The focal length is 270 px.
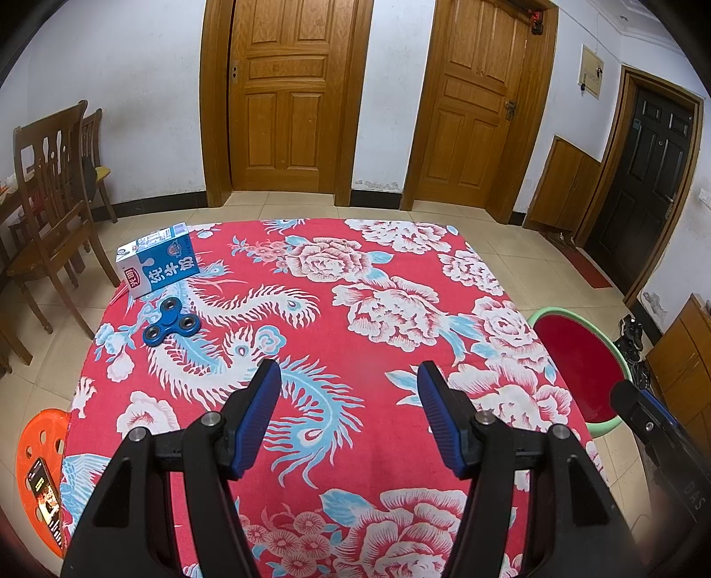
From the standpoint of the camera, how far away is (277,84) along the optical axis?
1355 millimetres

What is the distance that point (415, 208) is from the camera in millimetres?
1908

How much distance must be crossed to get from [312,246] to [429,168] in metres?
1.82

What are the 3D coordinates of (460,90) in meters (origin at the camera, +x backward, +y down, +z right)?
(-1.426, -1.446, 0.769)

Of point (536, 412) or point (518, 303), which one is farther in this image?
point (518, 303)

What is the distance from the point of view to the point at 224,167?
1648mm

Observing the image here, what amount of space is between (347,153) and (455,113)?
88.7 centimetres

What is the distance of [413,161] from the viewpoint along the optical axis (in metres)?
1.61

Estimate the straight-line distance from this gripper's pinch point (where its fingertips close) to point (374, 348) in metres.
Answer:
0.14

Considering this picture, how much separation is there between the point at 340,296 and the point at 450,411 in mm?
251

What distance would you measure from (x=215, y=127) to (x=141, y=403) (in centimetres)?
180.0

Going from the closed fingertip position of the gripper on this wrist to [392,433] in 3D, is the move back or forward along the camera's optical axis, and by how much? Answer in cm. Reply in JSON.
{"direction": "forward", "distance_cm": 7.6}

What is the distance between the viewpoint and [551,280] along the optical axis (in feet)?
4.77

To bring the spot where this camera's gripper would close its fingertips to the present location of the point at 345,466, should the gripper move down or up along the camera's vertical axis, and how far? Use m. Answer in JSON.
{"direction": "down", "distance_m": 0.099}

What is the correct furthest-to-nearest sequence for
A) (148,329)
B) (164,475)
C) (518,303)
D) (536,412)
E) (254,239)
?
(518,303) > (254,239) > (148,329) > (536,412) > (164,475)

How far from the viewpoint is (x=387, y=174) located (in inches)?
65.79

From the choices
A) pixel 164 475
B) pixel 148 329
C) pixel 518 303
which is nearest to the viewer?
pixel 164 475

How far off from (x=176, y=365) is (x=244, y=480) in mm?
134

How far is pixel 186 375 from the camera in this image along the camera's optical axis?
22.1 cm

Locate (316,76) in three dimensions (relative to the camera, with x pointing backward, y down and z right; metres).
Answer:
(-1.336, -1.393, -0.228)

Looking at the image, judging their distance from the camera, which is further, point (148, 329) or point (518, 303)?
point (518, 303)

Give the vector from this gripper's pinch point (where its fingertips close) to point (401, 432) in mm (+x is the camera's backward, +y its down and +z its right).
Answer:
(-76, 82, 42)

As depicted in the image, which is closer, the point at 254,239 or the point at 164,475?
the point at 164,475

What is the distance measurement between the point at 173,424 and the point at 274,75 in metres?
1.94

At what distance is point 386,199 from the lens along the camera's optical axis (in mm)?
1788

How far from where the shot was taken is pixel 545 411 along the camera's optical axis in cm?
21.9

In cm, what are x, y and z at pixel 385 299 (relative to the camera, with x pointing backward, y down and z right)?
(-32.7, 0.7, 4.0)
